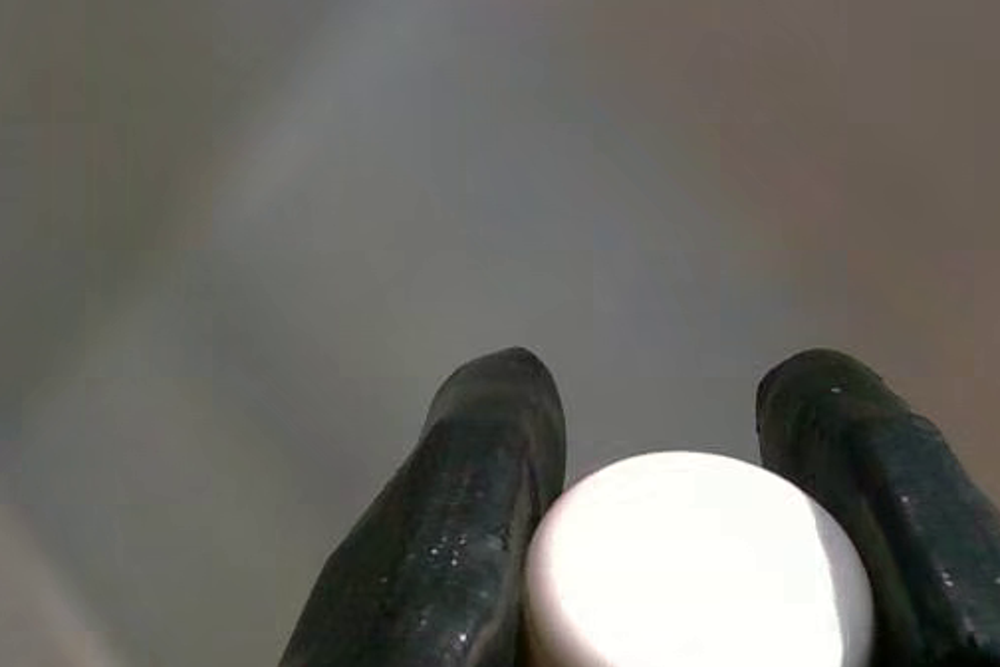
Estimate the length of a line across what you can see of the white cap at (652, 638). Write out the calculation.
Actual size ~ 2.6 cm
Endpoints: (528, 633), (871, 647)
Size in pixels = sqrt((871 - 528)**2 + (647 - 633)**2) = 343 px
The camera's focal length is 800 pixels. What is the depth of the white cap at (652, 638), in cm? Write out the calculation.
Depth = focal length * actual size / size in pixels = 800 * 2.6 / 343 = 6.1 cm
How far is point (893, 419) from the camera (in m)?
0.074
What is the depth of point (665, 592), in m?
0.063
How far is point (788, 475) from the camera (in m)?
0.084
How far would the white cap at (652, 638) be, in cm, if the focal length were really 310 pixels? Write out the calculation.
Depth = focal length * actual size / size in pixels = 310 * 2.6 / 343 = 2.3 cm
